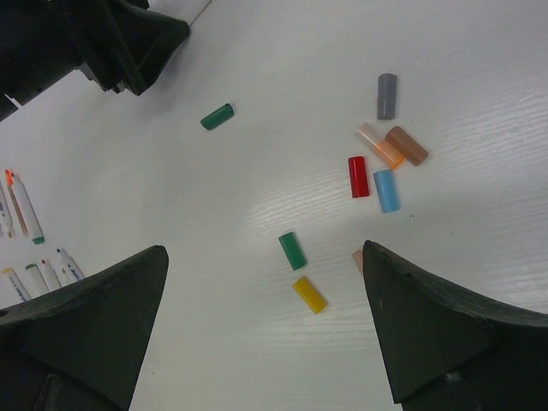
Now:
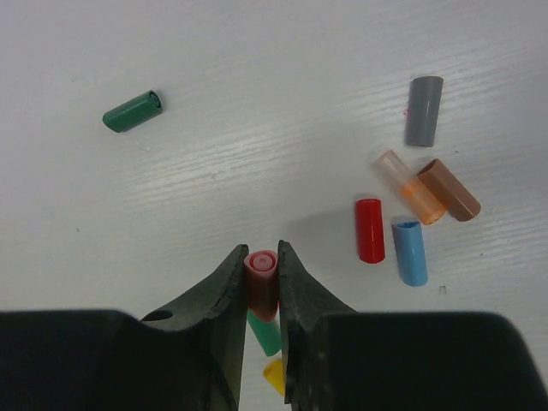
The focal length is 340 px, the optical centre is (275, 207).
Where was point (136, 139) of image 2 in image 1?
[219, 133]
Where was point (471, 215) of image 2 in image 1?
[420, 159]
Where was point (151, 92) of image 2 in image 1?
[227, 104]
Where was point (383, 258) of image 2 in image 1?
[367, 195]
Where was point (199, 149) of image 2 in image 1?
[254, 135]
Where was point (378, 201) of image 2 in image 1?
[362, 157]
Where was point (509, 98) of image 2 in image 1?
[442, 83]
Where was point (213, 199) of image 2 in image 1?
[262, 166]
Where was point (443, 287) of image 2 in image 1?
[412, 216]
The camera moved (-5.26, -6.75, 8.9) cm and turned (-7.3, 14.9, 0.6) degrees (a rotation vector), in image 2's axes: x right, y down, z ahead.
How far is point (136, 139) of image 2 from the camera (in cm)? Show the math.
Same point in image 1: (219, 133)
Lens distortion: small
Corrected for the turn = (219, 133) rotated by (7.3, -14.9, -0.6) degrees = (116, 79)
Shift in y = 79 - 139 = -60 px
Pixels from centre = 79 - 207 = -128 px
Depth = (focal length × move down - pixels from centre × move ahead) / shift = (340 × (-6.75) - (-128) × 8.9) / (-60) = (-2295 - (-1139.2)) / (-60) = -1155.8 / (-60) = 19.3 cm
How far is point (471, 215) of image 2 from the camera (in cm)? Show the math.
Same point in image 1: (420, 159)
Lens distortion: small
Corrected for the turn = (420, 159) rotated by (7.3, -14.9, -0.6) degrees = (326, 118)
Shift in x = 326 - 471 = -145 px
Pixels from centre = 326 - 275 = 51 px
Depth = (focal length × move right - pixels from centre × move ahead) / shift = (340 × (-5.26) - 51 × 8.9) / (-145) = (-1788.4 - 453.9) / (-145) = -2242.3 / (-145) = 15.5 cm
